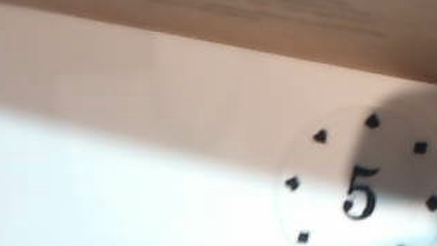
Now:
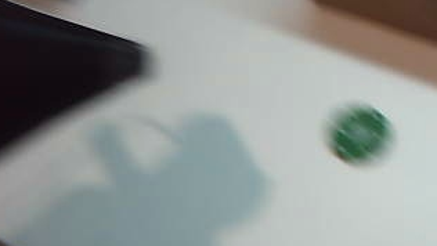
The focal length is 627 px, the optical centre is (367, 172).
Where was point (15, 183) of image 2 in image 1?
out of view
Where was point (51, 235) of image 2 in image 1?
out of view
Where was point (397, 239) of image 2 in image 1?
out of view
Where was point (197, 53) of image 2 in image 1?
out of view
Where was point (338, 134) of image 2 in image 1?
out of view
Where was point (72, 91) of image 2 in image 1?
out of view
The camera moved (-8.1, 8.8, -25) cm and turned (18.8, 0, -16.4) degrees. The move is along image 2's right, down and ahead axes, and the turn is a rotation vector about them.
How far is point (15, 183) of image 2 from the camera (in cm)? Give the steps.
Same point in image 1: out of view, so can't triangulate
Depth: about 41.6 cm
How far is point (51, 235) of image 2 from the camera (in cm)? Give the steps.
Same point in image 1: out of view, so can't triangulate
Depth: about 39.1 cm
